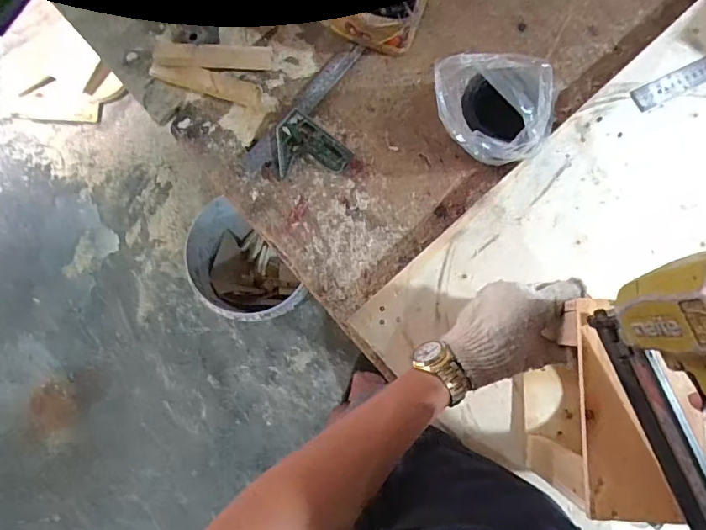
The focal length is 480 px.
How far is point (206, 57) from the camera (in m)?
0.629
